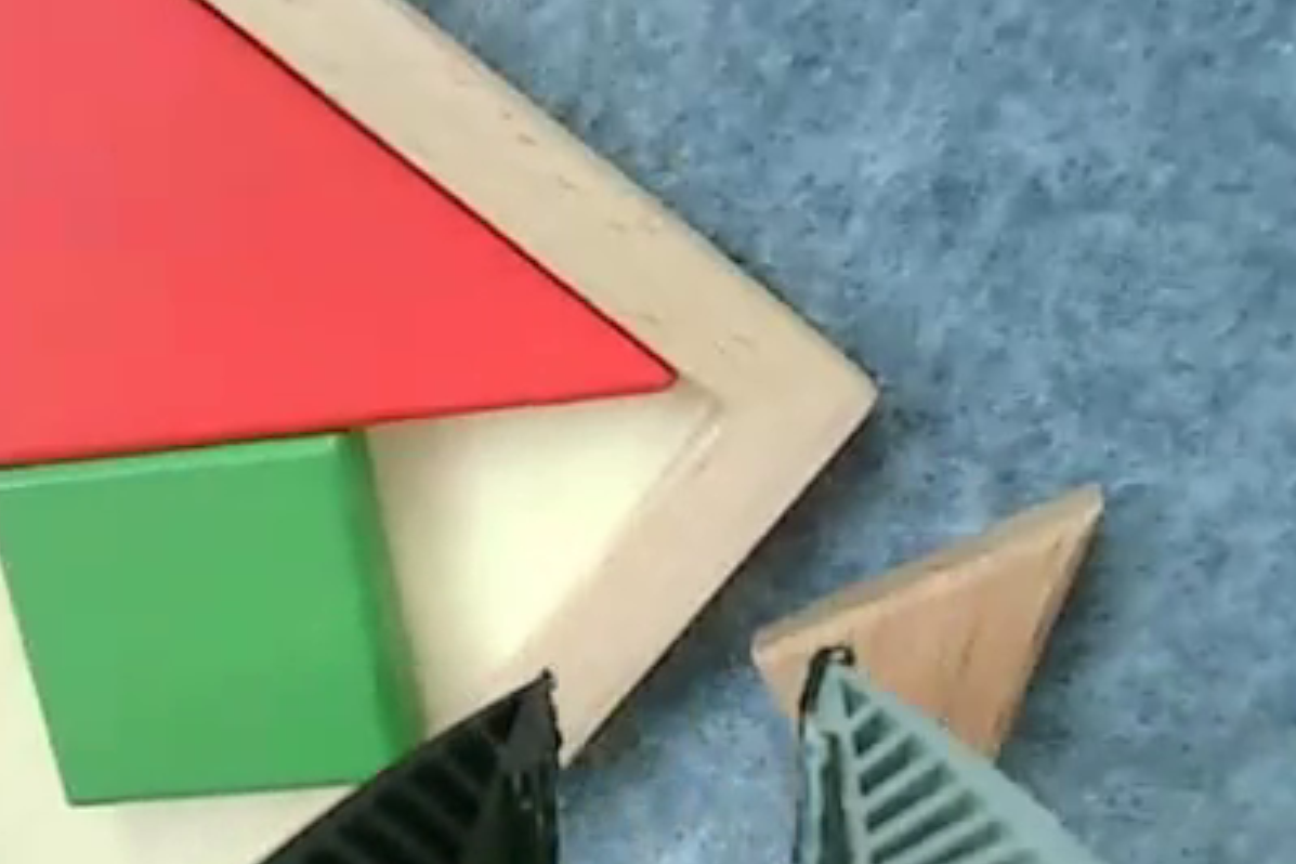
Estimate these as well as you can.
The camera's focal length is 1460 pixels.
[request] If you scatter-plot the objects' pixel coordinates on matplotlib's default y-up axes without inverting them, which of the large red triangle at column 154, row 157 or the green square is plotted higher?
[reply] The green square.
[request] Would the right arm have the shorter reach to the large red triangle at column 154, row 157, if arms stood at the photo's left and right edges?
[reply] No.
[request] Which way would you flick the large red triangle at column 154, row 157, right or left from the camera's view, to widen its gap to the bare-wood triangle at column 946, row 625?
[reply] Left.
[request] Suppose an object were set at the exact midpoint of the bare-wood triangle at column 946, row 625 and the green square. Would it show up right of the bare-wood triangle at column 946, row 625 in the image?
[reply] No.
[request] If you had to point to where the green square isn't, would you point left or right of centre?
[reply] Right.
